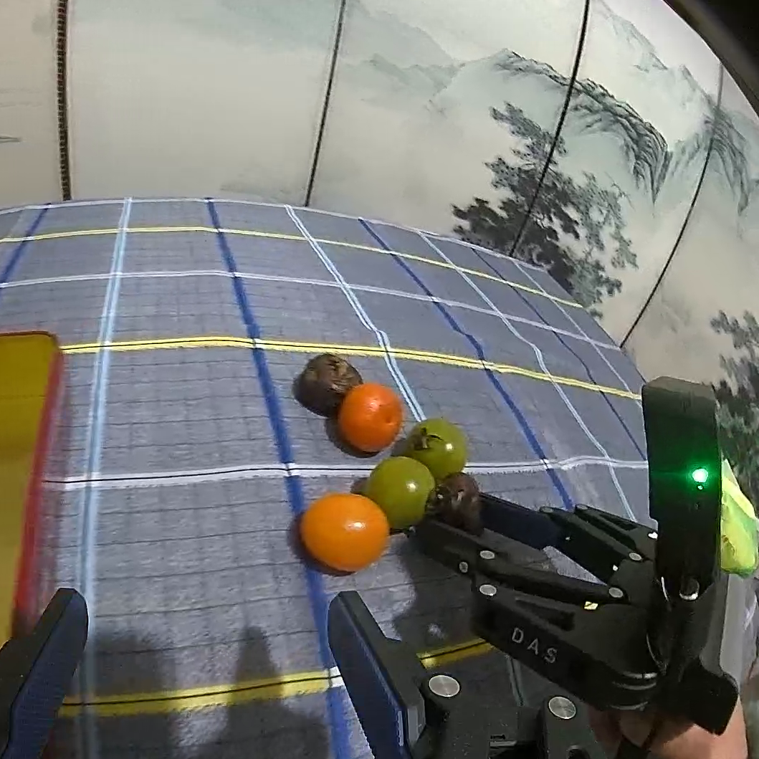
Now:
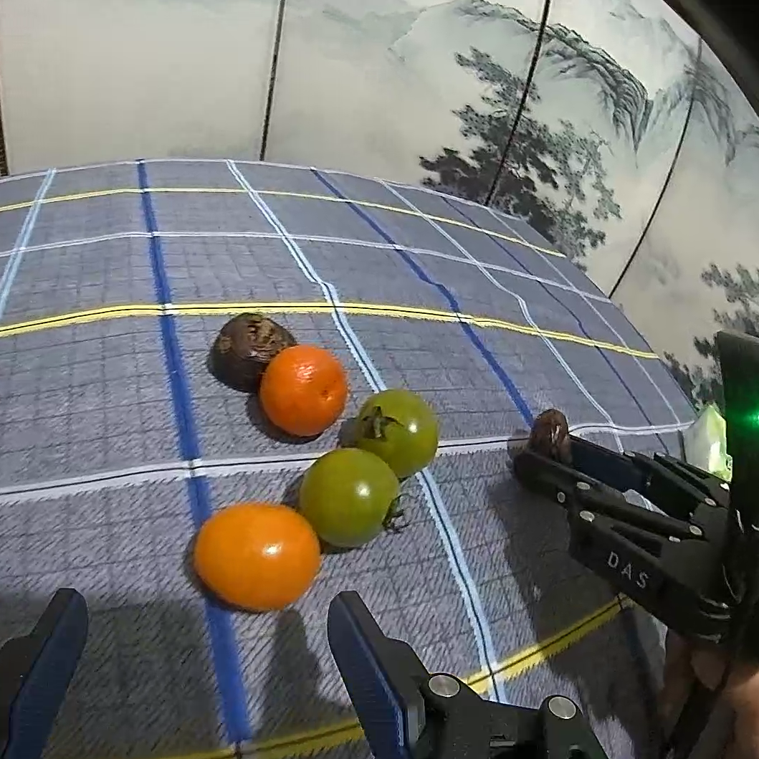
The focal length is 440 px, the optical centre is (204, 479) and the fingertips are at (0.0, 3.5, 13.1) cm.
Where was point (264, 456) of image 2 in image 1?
[341, 464]
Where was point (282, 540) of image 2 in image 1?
[364, 517]
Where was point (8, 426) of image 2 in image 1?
[136, 426]
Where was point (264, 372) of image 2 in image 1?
[342, 402]
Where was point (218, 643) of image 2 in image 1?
[314, 595]
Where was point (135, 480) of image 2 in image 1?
[247, 475]
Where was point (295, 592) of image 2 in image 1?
[370, 559]
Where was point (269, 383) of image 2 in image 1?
[346, 410]
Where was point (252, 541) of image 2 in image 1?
[339, 520]
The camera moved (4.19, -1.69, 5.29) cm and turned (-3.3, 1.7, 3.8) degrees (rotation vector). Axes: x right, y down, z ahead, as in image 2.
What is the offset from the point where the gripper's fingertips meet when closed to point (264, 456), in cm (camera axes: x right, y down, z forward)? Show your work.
Match in image 1: (341, 464)
Lens distortion: too large to triangulate
Depth by eye ≈ 18.3 cm
Right of the camera = (x - centre x) * depth / focal length = (264 - 204) * 18.3 / 440 = 2.5 cm
Down from the camera = (y - centre y) * depth / focal length = (456 - 479) * 18.3 / 440 = -1.0 cm
Offset = (right, down, depth) - fingertips = (2.5, -1.0, 18.3) - (0.0, 3.5, 13.1) = (2.5, -4.5, 5.2) cm
If I closed now, would that point be between the fingertips? no
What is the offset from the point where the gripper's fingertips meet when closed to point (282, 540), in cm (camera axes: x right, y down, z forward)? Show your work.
Match in image 1: (364, 517)
Lens distortion: too large to triangulate
Depth by eye ≈ 12.8 cm
Right of the camera = (x - centre x) * depth / focal length = (282 - 204) * 12.8 / 440 = 2.3 cm
Down from the camera = (y - centre y) * depth / focal length = (540 - 479) * 12.8 / 440 = 1.8 cm
Offset = (right, down, depth) - fingertips = (2.3, 1.8, 12.8) - (0.0, 3.5, 13.1) = (2.3, -1.7, -0.3) cm
If I closed now, would that point be between the fingertips? maybe
